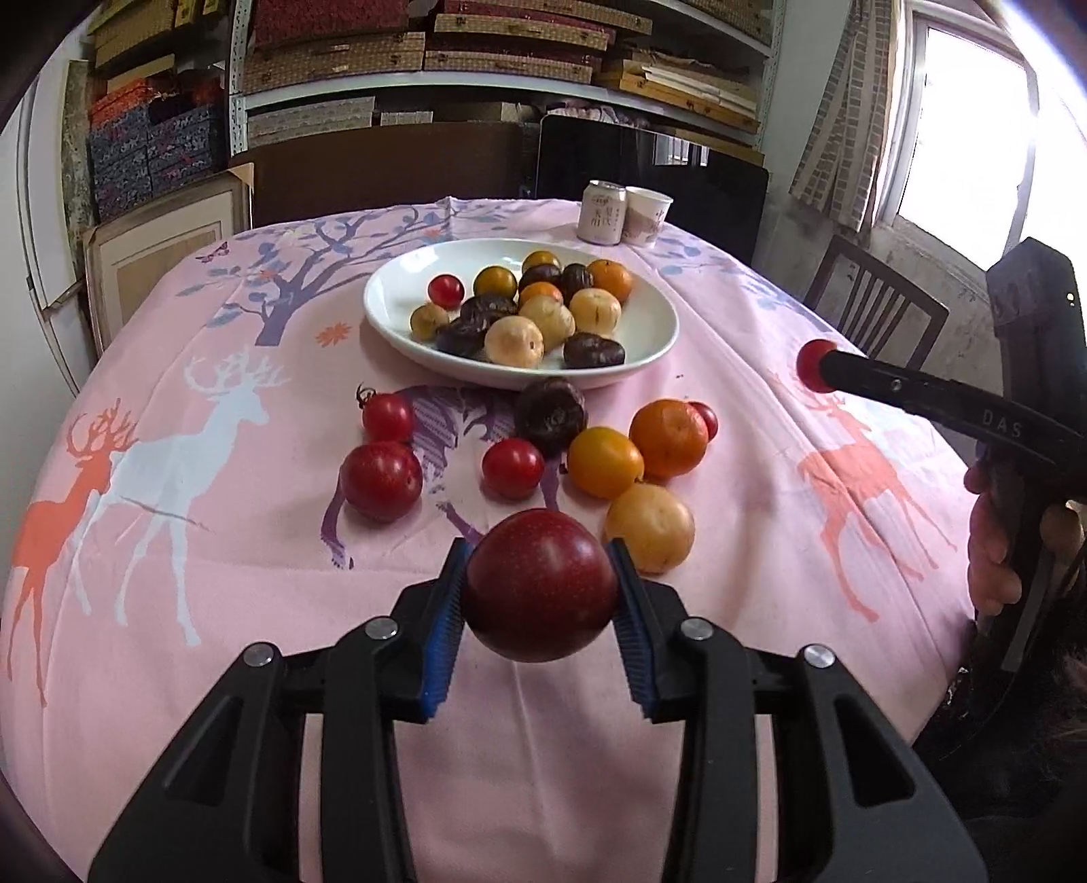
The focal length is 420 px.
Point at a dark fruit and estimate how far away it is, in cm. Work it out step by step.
Location: (586, 350)
Endpoints: (563, 350), (624, 350)
Size in pixels = 624 − 563 = 61 px
Physical size ≈ 4.1 cm
Depth = focal length × physical size / size in pixels = 420 × 4.1 / 61 = 28.2 cm
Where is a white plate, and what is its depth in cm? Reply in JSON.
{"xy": [647, 332], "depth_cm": 33.2}
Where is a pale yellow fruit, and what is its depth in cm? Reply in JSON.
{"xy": [651, 519], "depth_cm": 18.1}
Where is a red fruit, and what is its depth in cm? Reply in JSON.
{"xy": [541, 589], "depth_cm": 8.7}
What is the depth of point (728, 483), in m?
0.239
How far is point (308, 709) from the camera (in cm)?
6.0
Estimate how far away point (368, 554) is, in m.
0.181
